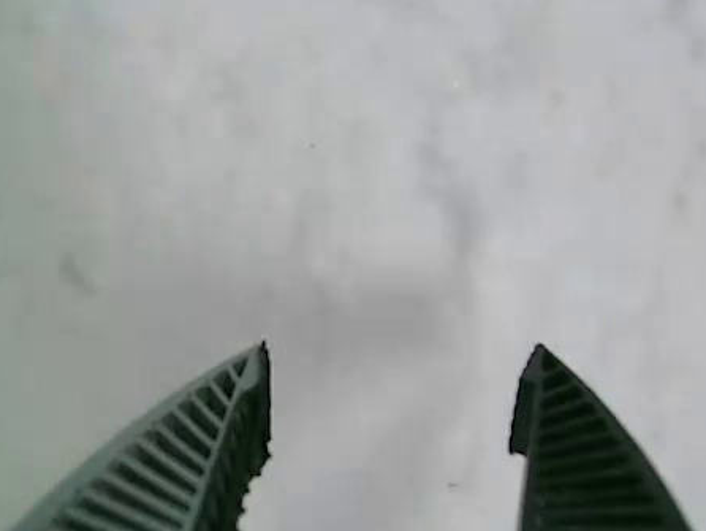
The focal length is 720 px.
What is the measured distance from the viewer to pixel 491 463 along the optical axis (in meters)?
0.141

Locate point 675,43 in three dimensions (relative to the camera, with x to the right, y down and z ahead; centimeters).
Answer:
(5.6, -3.9, 13.0)

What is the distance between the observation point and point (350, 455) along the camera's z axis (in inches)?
5.62

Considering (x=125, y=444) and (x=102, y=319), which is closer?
(x=125, y=444)

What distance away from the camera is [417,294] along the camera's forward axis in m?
0.138

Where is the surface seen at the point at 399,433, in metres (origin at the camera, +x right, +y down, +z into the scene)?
(0.009, 0.032, 0.142)

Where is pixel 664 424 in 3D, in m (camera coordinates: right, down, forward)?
(0.056, 0.029, 0.138)

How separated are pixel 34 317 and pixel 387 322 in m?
0.073

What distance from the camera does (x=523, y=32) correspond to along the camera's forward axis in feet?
0.429

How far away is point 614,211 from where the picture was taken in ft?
0.439

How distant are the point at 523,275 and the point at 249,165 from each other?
55mm

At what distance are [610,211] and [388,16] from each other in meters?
0.053

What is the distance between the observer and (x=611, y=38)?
130 mm

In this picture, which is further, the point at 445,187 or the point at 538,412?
the point at 445,187

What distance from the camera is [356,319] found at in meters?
0.139

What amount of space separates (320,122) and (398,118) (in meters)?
0.015

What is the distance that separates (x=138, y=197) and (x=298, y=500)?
0.222 ft

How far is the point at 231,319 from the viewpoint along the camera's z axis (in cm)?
14.1

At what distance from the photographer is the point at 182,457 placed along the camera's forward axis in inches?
3.89

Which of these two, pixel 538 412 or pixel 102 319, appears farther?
pixel 102 319

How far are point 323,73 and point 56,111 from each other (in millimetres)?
55
